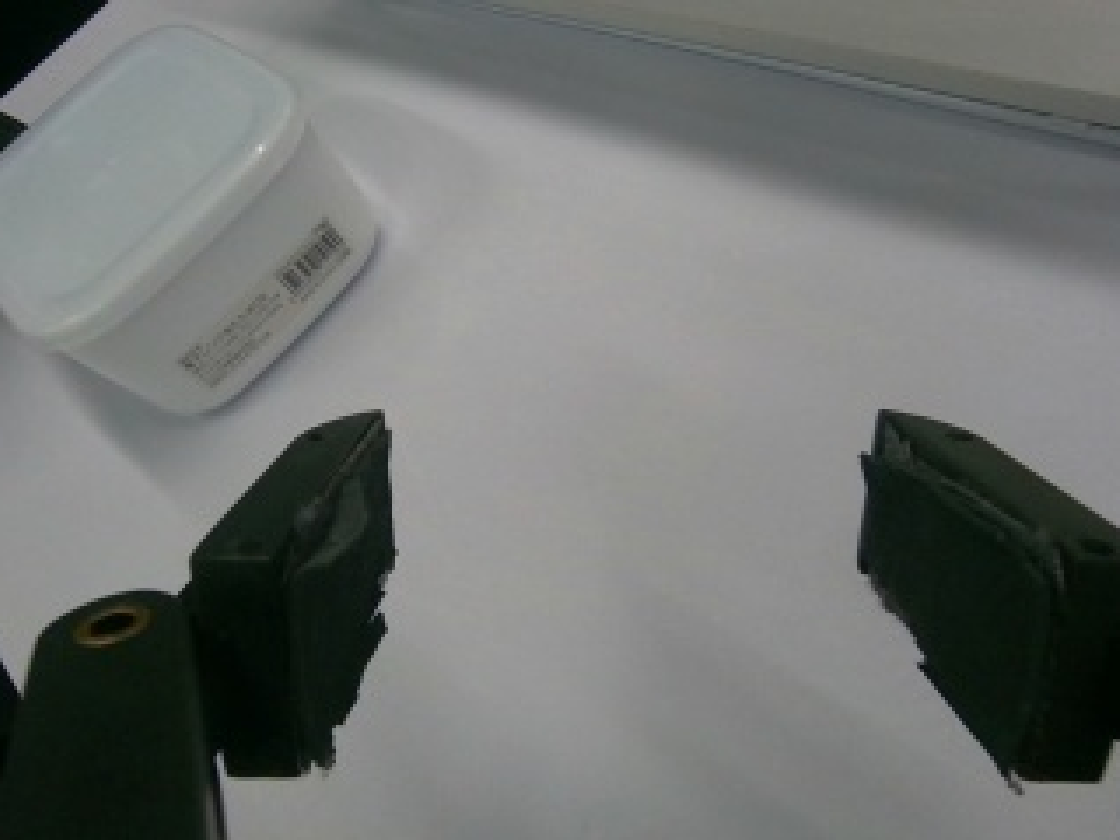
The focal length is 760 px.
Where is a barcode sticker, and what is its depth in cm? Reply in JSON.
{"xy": [257, 320], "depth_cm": 25.7}
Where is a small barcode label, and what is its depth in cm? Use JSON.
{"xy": [309, 271], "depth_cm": 26.1}
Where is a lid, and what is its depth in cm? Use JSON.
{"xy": [152, 152], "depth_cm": 24.1}
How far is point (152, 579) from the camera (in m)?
0.244
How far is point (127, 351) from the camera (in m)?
0.239
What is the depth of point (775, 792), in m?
0.162
